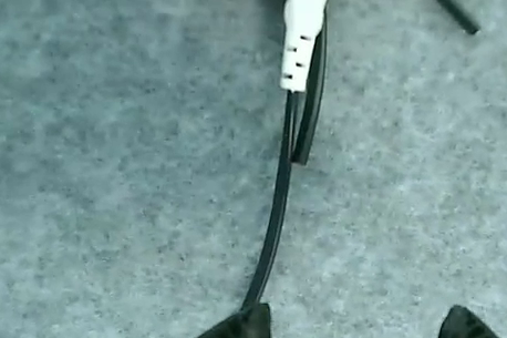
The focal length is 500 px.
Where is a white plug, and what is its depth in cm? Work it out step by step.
Position in the image: (309, 4)
Opposite edges: (284, 16), (321, 27)
Apparent size = sqrt((321 - 284)**2 + (27 - 16)**2) = 39 px
Real size ~ 1.0 cm
Distance = focal length * real size / apparent size = 500 * 1.0 / 39 = 12.8 cm
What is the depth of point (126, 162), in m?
0.159
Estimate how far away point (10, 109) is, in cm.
15.5
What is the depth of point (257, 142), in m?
0.159
